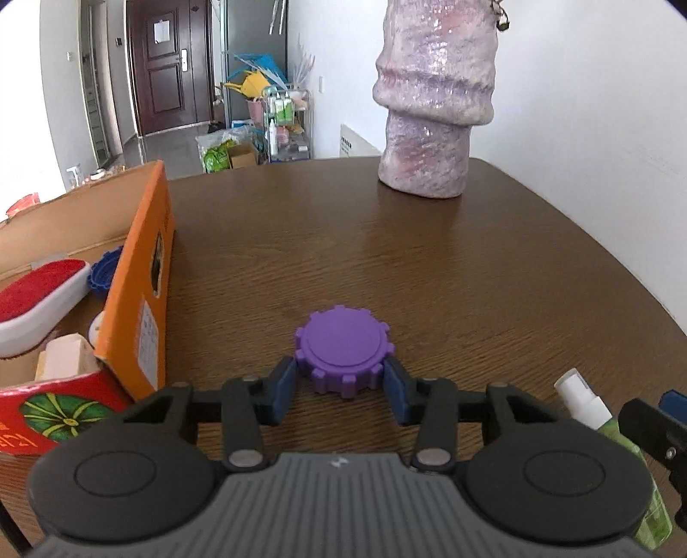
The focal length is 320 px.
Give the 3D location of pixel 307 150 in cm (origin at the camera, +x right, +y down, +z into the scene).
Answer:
(-19.8, -80.9, 178.6)

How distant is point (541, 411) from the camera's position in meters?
0.07

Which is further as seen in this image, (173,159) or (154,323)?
(173,159)

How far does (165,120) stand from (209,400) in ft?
15.73

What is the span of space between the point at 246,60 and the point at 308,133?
0.87 meters

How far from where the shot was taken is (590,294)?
0.23 metres

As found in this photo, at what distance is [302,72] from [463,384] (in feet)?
7.13

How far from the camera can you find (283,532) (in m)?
0.04

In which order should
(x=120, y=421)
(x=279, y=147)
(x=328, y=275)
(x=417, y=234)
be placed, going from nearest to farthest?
1. (x=120, y=421)
2. (x=328, y=275)
3. (x=417, y=234)
4. (x=279, y=147)

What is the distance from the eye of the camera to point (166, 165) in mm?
2583

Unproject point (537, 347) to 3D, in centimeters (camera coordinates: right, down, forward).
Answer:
(13.7, 4.3, 19.1)

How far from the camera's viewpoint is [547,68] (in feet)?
1.02

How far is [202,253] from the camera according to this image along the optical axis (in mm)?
257

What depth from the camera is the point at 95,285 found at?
191mm

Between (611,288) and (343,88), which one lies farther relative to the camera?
(343,88)

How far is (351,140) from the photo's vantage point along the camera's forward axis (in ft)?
3.75

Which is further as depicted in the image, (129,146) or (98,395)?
(129,146)

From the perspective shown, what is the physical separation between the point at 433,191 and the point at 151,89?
4.64m

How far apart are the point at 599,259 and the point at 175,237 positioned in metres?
0.46

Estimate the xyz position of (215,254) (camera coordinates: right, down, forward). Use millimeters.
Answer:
(-106, -27, 257)

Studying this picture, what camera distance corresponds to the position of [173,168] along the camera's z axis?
2.51 metres

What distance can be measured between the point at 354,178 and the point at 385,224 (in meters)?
0.11

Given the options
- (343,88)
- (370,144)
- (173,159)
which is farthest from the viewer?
(173,159)
